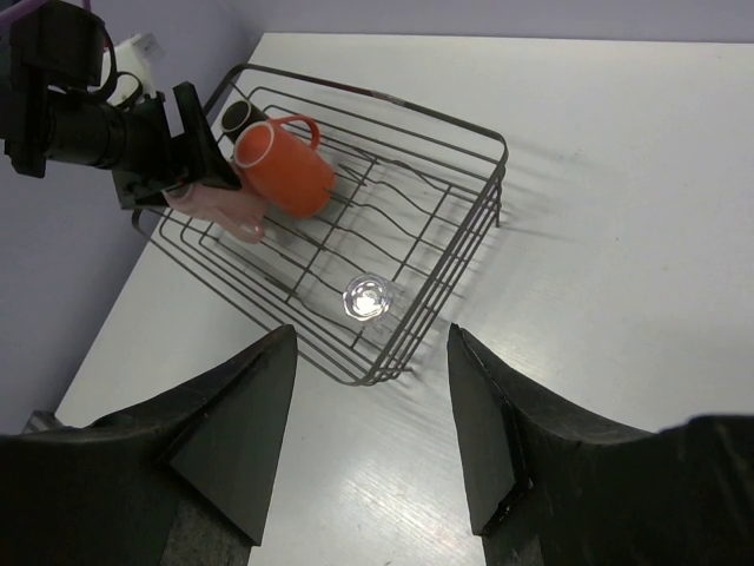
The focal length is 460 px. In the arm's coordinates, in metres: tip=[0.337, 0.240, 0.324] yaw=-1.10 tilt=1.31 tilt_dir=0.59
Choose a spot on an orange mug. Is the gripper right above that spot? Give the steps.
Orange mug: pixel (284, 168)
Spot straight below the gripper: (531, 428)
Offset right in the picture ≈ -0.211 m
Offset up in the picture ≈ 0.270 m
Picture right, in the arm's axes = (cos(yaw), sin(yaw)) = (cos(-1.10), sin(-1.10)) = (0.454, -0.891)
Picture up, in the arm's axes = (-sin(yaw), cos(yaw)) = (0.891, 0.454)
Move = offset right * picture right + offset up * picture up = -0.211 * (0.454, -0.891) + 0.270 * (0.891, 0.454) = (0.145, 0.311) m
Goal = tip + move = (0.337, 0.240) + (0.145, 0.311) = (0.482, 0.551) m
Length of the move = sqrt(0.145^2 + 0.311^2) = 0.343 m
Lined up (within 0.02 m)? 0.343 >= 0.02, so no
